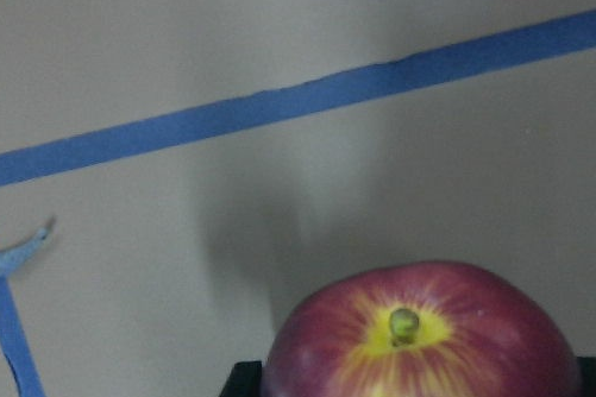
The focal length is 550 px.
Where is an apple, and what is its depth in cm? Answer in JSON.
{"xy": [430, 361], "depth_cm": 12.9}
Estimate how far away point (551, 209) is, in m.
0.160
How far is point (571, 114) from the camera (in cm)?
15.4
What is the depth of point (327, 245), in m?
0.167
